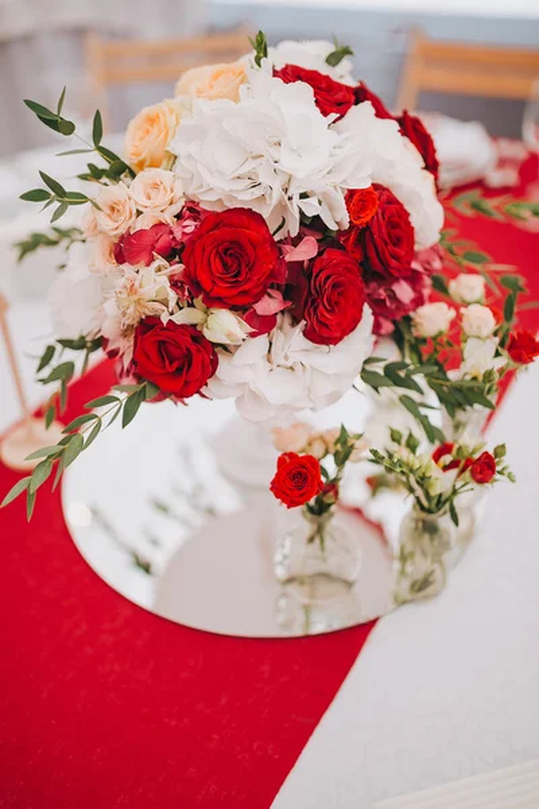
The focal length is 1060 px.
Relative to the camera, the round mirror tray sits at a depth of 114.0 centimetres.
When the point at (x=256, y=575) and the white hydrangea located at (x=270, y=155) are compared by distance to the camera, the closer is the white hydrangea located at (x=270, y=155).
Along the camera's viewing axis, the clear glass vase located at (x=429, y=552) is 106.2 centimetres out.
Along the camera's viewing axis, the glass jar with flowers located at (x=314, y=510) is 100.2 centimetres out.
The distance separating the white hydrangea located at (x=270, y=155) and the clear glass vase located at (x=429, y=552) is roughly 42.7 centimetres.
